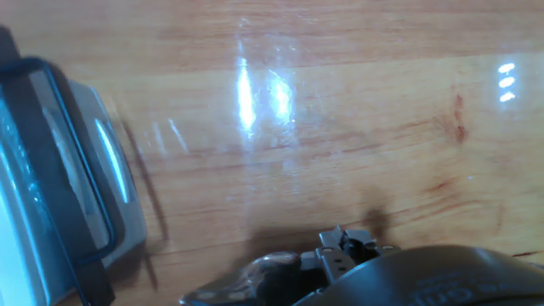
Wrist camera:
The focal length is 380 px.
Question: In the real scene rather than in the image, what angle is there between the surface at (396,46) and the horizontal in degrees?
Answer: 0

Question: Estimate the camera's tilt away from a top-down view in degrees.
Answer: 6

